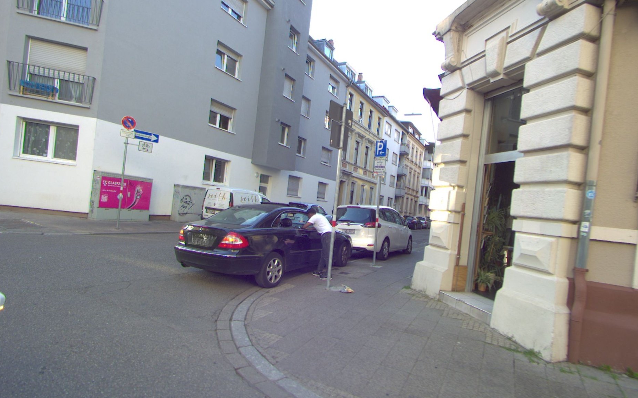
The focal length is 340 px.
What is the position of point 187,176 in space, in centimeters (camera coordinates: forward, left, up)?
(1553, 596, 98)

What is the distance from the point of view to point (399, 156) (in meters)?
43.9

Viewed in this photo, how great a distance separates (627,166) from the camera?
12.1ft

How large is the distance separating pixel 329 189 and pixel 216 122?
10828 millimetres

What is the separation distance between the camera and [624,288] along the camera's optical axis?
3603 millimetres

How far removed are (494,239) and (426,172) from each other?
51544 mm

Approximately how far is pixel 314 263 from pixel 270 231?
1.76 meters

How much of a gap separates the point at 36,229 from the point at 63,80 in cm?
550

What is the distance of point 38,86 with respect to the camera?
37.8 ft

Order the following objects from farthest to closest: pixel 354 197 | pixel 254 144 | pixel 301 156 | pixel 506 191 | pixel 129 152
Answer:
pixel 354 197, pixel 301 156, pixel 254 144, pixel 129 152, pixel 506 191

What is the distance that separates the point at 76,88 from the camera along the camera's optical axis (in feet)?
39.9

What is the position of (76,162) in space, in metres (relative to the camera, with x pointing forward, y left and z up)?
(11.89, 8.33, 1.21)

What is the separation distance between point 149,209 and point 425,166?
48.7m

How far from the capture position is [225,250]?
539 centimetres

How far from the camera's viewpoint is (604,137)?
3.75 metres

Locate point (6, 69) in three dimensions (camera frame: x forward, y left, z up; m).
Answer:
(11.31, 10.14, 4.04)

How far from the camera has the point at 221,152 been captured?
17207 millimetres

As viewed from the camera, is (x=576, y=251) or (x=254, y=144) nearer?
(x=576, y=251)

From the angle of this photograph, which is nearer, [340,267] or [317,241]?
[317,241]

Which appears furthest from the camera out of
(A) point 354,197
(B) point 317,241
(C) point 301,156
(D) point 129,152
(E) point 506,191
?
(A) point 354,197

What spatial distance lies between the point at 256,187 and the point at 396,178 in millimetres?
27698

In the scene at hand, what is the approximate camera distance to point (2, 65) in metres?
11.4
